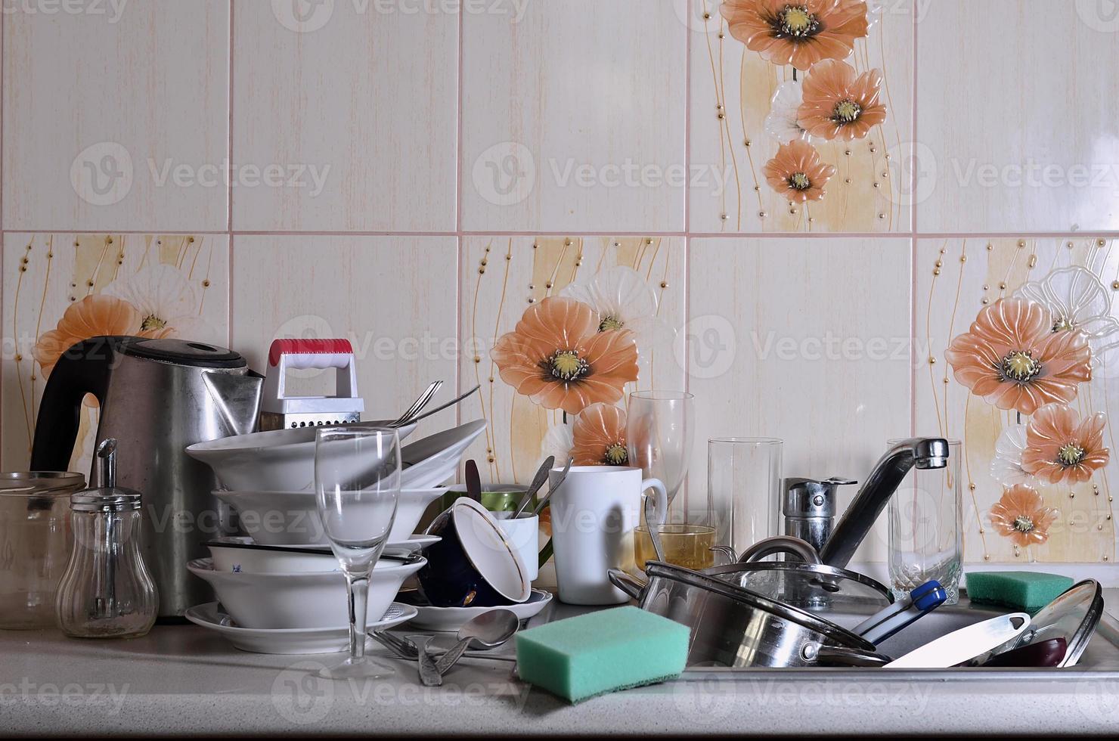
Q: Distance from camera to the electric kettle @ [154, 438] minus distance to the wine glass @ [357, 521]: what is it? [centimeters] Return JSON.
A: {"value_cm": 15.5}
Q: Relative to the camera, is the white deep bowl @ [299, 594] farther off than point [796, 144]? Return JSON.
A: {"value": false}
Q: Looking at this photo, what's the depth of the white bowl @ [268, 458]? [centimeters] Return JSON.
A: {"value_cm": 104.7}
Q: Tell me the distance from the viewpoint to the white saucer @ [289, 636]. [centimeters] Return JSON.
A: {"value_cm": 103.4}
